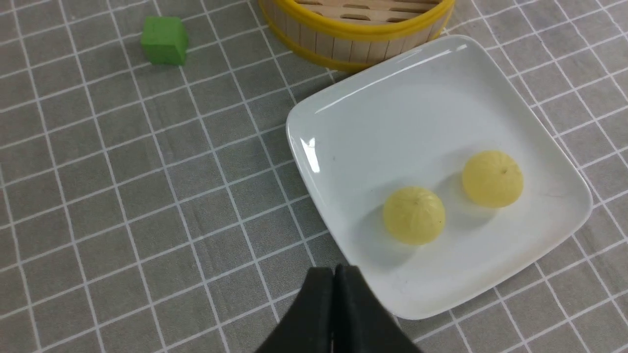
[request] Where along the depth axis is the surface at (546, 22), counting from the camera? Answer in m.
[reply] 0.521 meters
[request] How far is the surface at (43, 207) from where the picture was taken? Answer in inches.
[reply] 16.5 inches
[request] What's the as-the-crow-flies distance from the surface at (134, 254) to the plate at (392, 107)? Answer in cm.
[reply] 29.1 centimeters
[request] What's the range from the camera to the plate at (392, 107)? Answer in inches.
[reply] 18.3 inches
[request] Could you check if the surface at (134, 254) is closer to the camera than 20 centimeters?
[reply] nope
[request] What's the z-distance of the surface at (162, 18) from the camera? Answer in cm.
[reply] 46.4 centimeters
